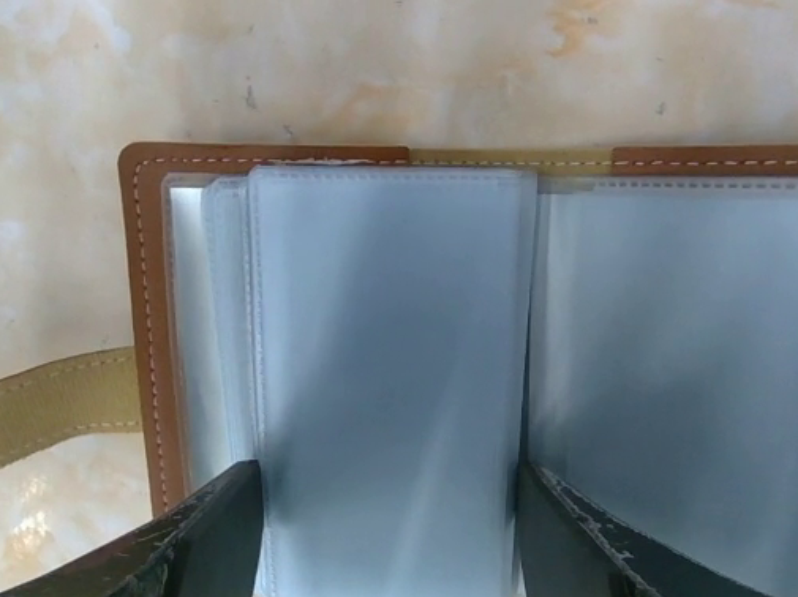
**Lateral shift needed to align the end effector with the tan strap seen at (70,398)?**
I'd say 6.9 cm to the left.

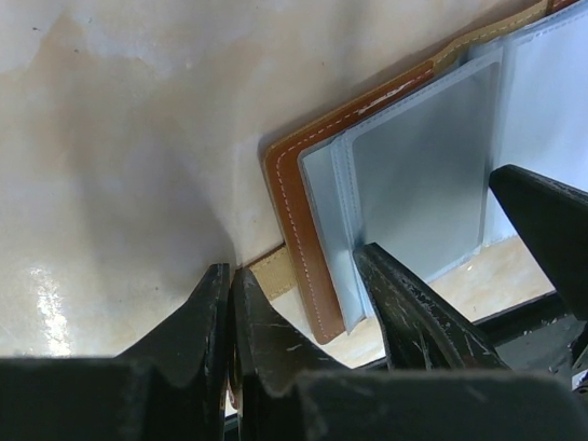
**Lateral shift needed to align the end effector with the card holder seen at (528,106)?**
I'd say 10.3 cm to the right.

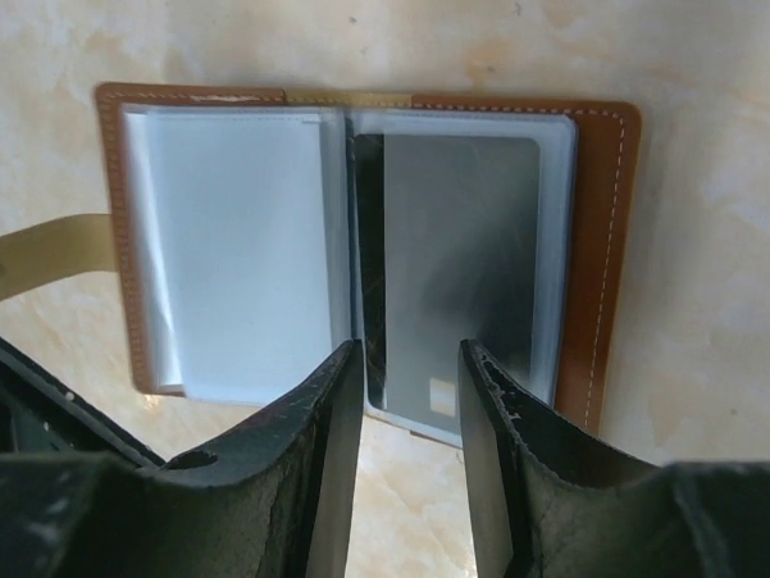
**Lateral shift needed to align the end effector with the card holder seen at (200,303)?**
I'd say 6.8 cm to the left.

